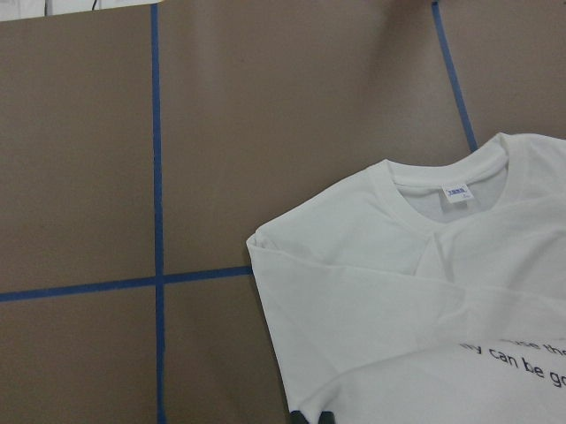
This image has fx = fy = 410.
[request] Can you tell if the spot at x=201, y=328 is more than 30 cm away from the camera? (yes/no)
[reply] yes
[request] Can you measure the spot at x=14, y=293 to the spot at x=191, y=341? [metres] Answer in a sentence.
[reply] The straight-line distance between the spot at x=14, y=293 and the spot at x=191, y=341 is 0.220 m.
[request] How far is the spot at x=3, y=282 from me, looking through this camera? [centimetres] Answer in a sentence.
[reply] The distance from the camera to the spot at x=3, y=282 is 48.6 cm.
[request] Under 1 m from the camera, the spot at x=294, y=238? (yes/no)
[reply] yes
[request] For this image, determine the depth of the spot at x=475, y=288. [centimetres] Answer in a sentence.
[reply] In camera coordinates, the spot at x=475, y=288 has a depth of 44.9 cm.
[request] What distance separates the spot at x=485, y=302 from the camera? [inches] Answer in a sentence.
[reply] The range from the camera to the spot at x=485, y=302 is 17.5 in.
